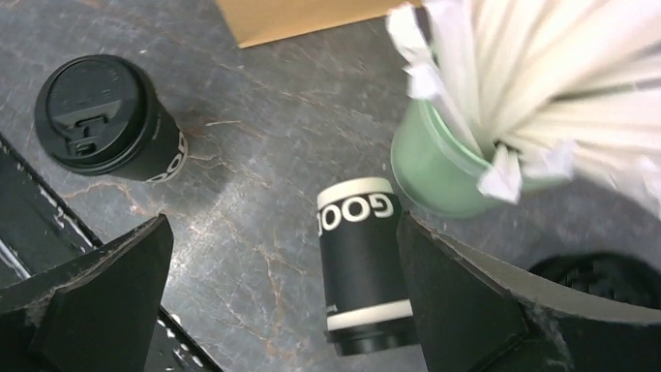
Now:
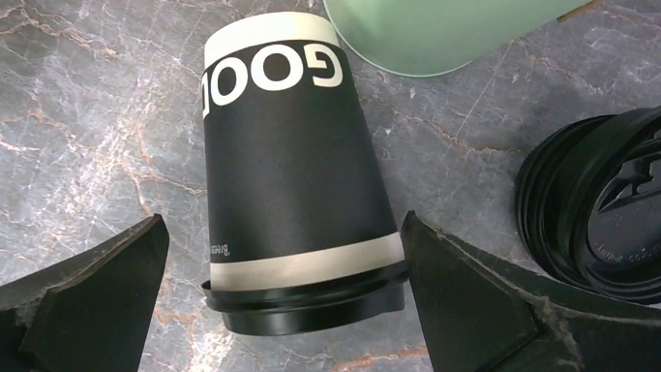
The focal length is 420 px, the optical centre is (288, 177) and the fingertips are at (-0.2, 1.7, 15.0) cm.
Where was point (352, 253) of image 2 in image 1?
[401, 305]
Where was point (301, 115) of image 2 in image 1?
[369, 233]
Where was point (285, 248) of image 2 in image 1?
[366, 303]
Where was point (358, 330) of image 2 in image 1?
out of view
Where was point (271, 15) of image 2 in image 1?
[352, 182]
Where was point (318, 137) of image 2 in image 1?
[381, 247]
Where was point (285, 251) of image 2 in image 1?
[366, 304]
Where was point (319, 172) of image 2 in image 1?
[379, 265]
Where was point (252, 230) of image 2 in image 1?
[348, 295]
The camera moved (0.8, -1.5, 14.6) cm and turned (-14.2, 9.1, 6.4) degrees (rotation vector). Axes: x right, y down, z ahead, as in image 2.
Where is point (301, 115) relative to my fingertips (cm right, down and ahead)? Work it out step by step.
Match in image 1: (369, 233)
Lens distortion: small
Without the rotation = (369, 233) rotated by (14.2, -9.1, -6.4) degrees = (301, 123)
Disparity in y = 123 - 115 = 8 px, too small to triangulate
Depth ≈ 15.3 cm
Right of the camera = (x - centre x) · depth / focal length = (301 - 288) · 15.3 / 420 = 0.5 cm
Down from the camera = (y - centre y) · depth / focal length = (115 - 177) · 15.3 / 420 = -2.3 cm
Offset = (right, down, depth) - fingertips = (0.5, -2.3, 15.3) - (-0.2, 1.7, 15.0) = (0.7, -4.0, 0.3) cm
Is that point where the fingertips would close? no
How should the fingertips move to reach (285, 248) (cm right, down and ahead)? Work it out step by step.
Match in image 1: (366, 303)
Lens distortion: small
Without the rotation = (366, 303) rotated by (14.2, -9.1, -6.4) degrees = (304, 189)
Disparity in y = 189 - 248 = -59 px
Pixels from centre = 189 - 177 = 12 px
Depth = (focal length · move down - pixels from centre · move ahead) / disparity = (420 · (-1.5) - 12 · 14.6) / (-59) = (-630 - 175.2) / (-59) = -805.2 / (-59) = 13.6 cm
Right of the camera = (x - centre x) · depth / focal length = (285 - 288) · 13.6 / 420 = -0.1 cm
Down from the camera = (y - centre y) · depth / focal length = (248 - 177) · 13.6 / 420 = 2.3 cm
Offset = (right, down, depth) - fingertips = (-0.1, 2.3, 13.6) - (-0.2, 1.7, 15.0) = (0.1, 0.6, -1.4) cm
Is that point where the fingertips would close? yes
